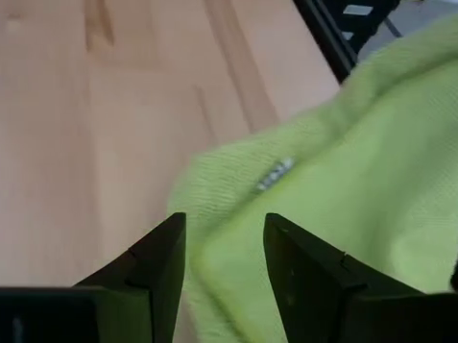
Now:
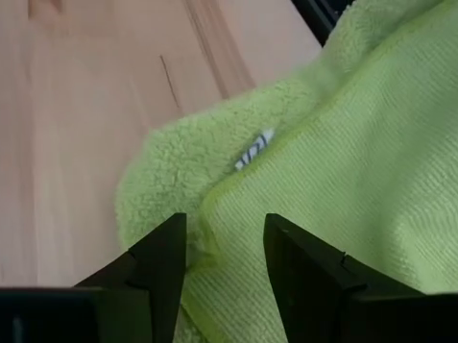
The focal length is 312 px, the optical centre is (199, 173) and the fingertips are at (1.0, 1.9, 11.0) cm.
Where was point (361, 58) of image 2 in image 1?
[369, 103]
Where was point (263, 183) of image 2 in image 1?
[281, 203]
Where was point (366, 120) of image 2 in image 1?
[369, 156]
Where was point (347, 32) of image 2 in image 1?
[358, 81]
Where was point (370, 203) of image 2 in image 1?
[369, 225]
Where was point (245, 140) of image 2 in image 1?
[268, 166]
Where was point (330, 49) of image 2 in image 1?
[346, 96]
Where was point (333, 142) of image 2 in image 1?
[341, 172]
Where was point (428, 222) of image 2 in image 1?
[417, 244]
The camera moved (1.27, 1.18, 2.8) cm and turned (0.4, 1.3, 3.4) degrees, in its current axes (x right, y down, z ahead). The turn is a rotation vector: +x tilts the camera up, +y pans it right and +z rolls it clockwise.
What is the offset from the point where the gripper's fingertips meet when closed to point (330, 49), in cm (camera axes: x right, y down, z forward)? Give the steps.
Same point in image 1: (346, 96)
Lens distortion: small
Without the rotation = (346, 96) rotated by (-0.4, -1.3, -3.4) degrees = (333, 91)
Disparity in y = 91 - 49 = 42 px
Pixels from centre = 91 - 173 = -82 px
Depth = (focal length · move down - pixels from centre · move ahead) / disparity = (312 · 1.18 - (-82) · 2.8) / 42 = (368.16 - (-229.6)) / 42 = 597.76 / 42 = 14.2 cm
Right of the camera = (x - centre x) · depth / focal length = (330 - 199) · 14.2 / 312 = 6.0 cm
Down from the camera = (y - centre y) · depth / focal length = (49 - 173) · 14.2 / 312 = -5.6 cm
From the fingertips = (right, down, depth) - fingertips = (6.0, -5.6, 14.2) - (1.0, 1.9, 11.0) = (5.0, -7.5, 3.2) cm
Between the fingers? no
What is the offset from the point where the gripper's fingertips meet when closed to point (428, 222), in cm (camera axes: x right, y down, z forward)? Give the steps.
Same point in image 1: (417, 244)
Lens distortion: small
Without the rotation = (417, 244) rotated by (-0.4, -1.3, -3.4) degrees = (411, 233)
Disparity in x = 411 - 428 = -17 px
Pixels from centre = 411 - 199 = 212 px
Depth = (focal length · move right - pixels from centre · move ahead) / disparity = (312 · 1.27 - 212 · 2.8) / (-17) = (396.24 - 593.6) / (-17) = -197.36 / (-17) = 11.6 cm
Right of the camera = (x - centre x) · depth / focal length = (428 - 199) · 11.6 / 312 = 8.5 cm
Down from the camera = (y - centre y) · depth / focal length = (222 - 173) · 11.6 / 312 = 1.8 cm
From the fingertips = (right, down, depth) - fingertips = (8.5, 1.8, 11.6) - (1.0, 1.9, 11.0) = (7.5, -0.1, 0.6) cm
Between the fingers? no
